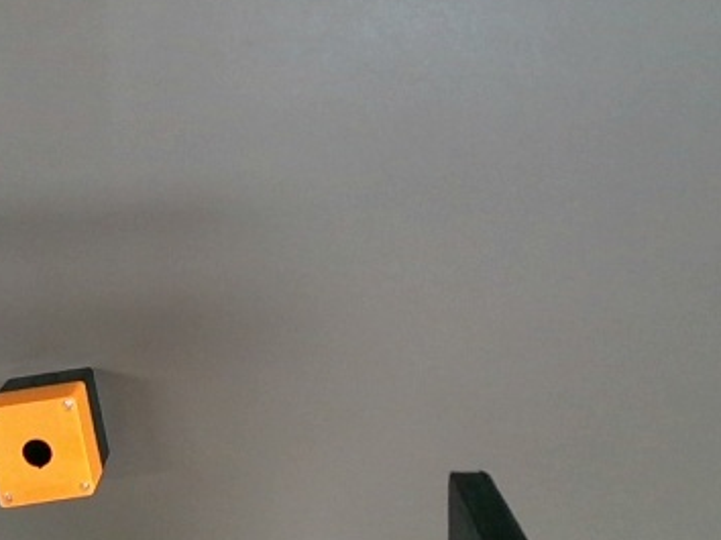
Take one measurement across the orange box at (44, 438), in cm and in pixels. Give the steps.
Actual span ≈ 9.7 cm
Edge pixels: (33, 375), (56, 499)
Span in pixels = √((56 − 33)² + (499 − 375)²) = 126 px
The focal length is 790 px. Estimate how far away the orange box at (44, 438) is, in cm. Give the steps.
Depth = focal length × actual span ÷ span in pixels = 790 × 9.7 ÷ 126 = 60.8 cm
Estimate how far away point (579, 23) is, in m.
0.595
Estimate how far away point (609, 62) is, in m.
0.599
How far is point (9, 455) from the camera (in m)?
0.578
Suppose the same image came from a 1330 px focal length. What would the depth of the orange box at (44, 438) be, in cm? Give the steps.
Depth = focal length × actual span ÷ span in pixels = 1330 × 9.7 ÷ 126 = 102.4 cm
